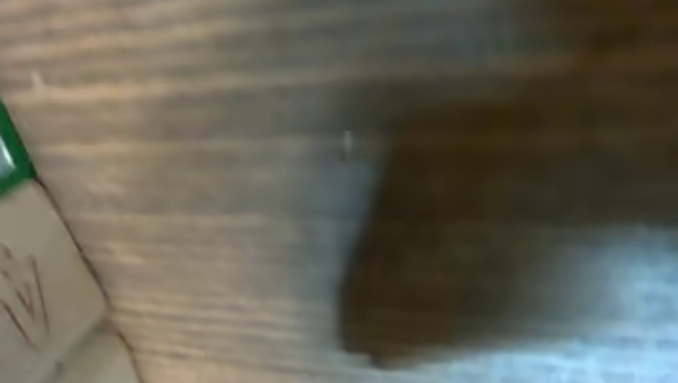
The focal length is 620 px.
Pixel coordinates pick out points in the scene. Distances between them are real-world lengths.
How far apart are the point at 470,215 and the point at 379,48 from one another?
2.6cm

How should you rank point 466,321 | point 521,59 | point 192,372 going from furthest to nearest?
1. point 192,372
2. point 466,321
3. point 521,59

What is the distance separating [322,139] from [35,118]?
0.173ft

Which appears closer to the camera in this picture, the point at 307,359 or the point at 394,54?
the point at 394,54

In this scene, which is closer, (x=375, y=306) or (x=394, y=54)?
(x=394, y=54)

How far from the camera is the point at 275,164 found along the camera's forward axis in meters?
0.091

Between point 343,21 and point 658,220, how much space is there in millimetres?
46

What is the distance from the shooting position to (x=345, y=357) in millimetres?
106

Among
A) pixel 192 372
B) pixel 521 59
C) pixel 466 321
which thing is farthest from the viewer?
pixel 192 372

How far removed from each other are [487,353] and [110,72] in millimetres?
72

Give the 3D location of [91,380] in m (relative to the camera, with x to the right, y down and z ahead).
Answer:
(-0.048, 0.036, 0.117)

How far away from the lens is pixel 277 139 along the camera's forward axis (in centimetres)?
8.9

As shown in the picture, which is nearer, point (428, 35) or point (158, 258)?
point (428, 35)

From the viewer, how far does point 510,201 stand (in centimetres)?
8.2

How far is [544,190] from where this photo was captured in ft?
0.261

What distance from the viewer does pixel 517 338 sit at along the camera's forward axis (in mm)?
91

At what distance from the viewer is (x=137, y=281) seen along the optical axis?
114mm

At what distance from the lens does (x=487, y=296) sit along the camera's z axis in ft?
0.295

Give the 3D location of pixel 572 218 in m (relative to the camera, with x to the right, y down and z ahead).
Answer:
(0.030, 0.004, 0.080)

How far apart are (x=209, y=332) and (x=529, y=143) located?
0.226 feet

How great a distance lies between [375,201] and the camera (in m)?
0.089

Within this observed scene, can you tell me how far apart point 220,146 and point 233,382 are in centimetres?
5.1

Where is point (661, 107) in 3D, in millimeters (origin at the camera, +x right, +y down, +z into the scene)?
(37, -10, 70)
